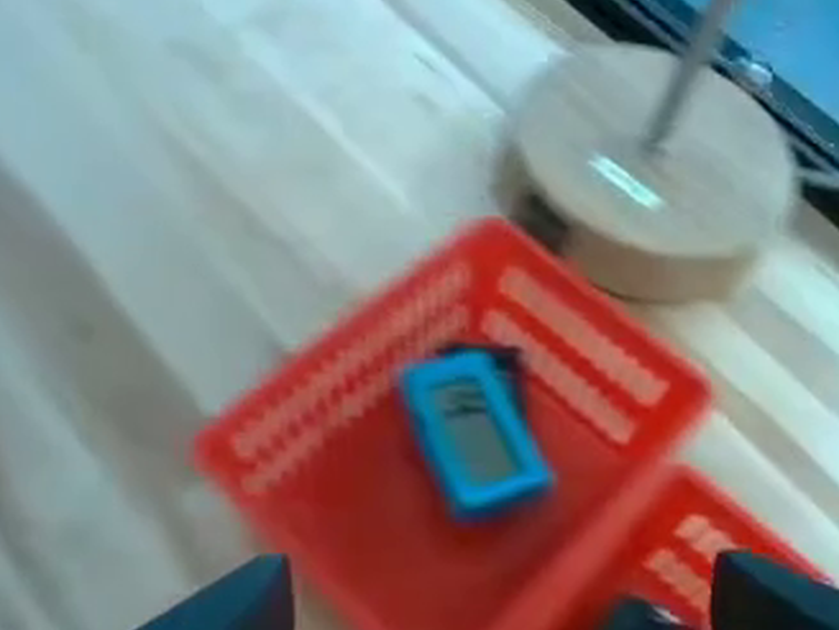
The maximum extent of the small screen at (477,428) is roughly 6.5 cm.
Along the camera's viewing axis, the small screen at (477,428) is 29.7 cm out.
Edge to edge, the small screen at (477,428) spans 3.9 cm.
